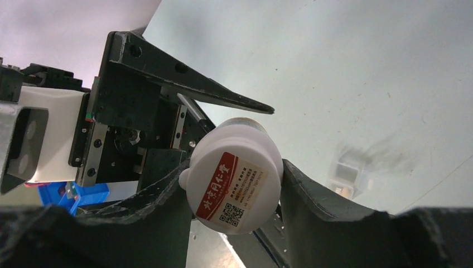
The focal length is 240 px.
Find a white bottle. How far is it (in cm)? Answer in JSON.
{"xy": [230, 180], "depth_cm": 10.0}
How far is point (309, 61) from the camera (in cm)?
40.2
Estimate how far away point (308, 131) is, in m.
0.400
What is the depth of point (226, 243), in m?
0.474
